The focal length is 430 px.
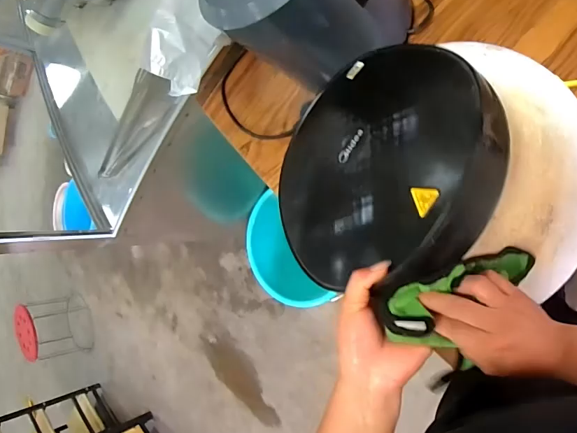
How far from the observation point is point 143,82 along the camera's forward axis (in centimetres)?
88.7

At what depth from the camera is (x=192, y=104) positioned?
0.86m

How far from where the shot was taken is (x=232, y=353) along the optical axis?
1.77m

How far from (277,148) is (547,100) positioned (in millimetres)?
458

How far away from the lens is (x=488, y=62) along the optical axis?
52.9 cm

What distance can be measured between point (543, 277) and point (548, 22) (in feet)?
1.29

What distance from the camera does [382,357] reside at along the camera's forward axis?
13.64 inches

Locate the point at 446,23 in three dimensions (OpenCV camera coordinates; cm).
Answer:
(23.0, -31.4, 60.7)

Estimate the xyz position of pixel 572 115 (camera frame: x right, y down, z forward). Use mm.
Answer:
(368, -143, 470)

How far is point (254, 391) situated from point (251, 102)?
1.29 m

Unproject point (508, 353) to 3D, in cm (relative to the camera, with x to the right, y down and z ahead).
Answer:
(18.6, 12.3, 32.6)

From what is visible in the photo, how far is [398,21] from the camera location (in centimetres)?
62.1

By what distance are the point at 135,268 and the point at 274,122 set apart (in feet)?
4.89

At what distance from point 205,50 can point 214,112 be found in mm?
240

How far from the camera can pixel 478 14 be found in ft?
1.90

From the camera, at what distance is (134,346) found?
1979 mm

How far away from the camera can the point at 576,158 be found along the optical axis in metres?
0.46
